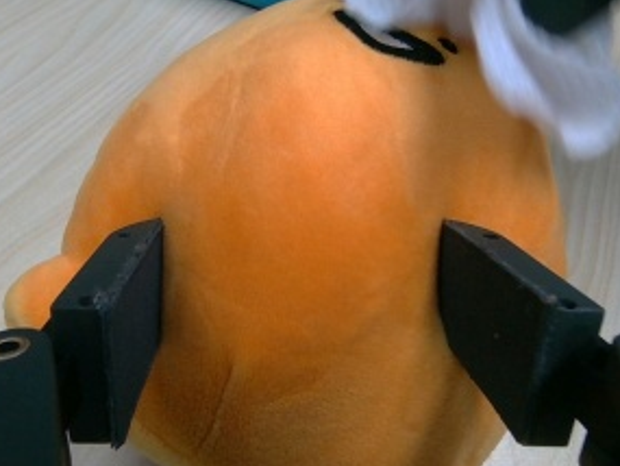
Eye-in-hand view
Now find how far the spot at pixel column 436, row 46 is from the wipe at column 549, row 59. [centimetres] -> 2.4
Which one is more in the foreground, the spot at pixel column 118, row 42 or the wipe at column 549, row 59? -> wipe at column 549, row 59
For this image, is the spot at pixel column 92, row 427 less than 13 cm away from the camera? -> Yes.
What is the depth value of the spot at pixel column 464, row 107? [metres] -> 0.094
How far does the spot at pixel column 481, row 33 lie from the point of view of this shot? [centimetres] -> 8.9
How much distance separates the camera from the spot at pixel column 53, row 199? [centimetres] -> 19.5
